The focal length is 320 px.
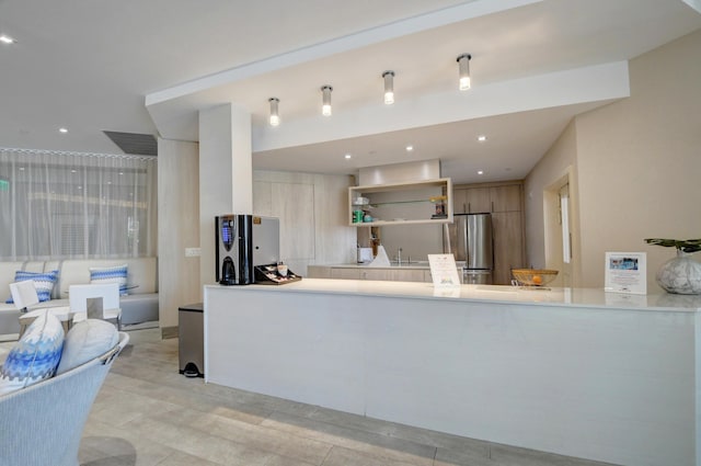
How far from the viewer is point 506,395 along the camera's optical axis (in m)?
1.88

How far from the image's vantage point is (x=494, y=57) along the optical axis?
7.84 ft

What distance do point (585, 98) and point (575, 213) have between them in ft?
3.20

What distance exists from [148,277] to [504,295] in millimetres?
5134

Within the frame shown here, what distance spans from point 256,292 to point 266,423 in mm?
929

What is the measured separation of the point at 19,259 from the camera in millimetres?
4715

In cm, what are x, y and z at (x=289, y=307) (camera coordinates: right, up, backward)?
(-47, -57, -247)

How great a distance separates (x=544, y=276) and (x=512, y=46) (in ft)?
5.33

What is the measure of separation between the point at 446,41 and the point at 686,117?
1715 millimetres

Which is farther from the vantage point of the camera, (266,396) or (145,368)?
(145,368)

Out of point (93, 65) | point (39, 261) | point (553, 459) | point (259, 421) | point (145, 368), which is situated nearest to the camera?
point (553, 459)

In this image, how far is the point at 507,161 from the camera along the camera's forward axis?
4.57 metres

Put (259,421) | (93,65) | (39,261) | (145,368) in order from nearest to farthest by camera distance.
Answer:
(259,421), (93,65), (145,368), (39,261)

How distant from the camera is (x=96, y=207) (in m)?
5.05

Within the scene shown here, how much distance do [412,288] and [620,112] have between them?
2.19m

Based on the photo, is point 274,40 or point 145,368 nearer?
point 274,40

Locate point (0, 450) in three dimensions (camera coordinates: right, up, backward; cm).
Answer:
(-121, -75, -112)

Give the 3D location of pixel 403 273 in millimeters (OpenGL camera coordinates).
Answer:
(724, -552, -4406)

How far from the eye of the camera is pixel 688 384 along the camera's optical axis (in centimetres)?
160

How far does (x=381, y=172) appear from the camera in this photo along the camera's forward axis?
4.83 metres

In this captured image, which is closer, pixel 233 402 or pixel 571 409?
pixel 571 409

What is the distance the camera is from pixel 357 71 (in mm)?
2559

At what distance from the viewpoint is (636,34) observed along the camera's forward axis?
214 cm
